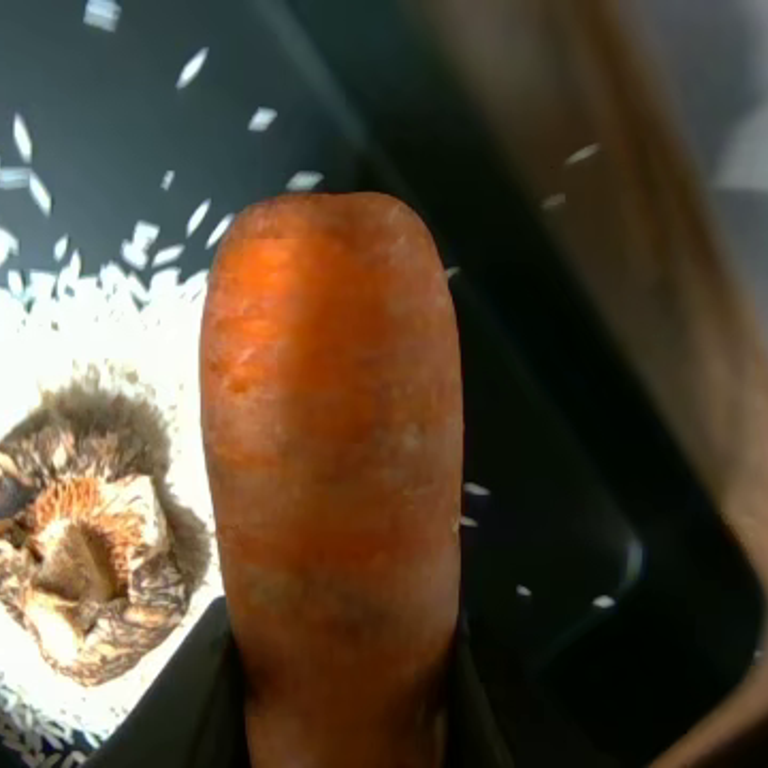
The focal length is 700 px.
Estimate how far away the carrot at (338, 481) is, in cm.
7.9
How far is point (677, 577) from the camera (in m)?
0.204
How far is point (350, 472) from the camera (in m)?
0.072
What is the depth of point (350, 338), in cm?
7.2
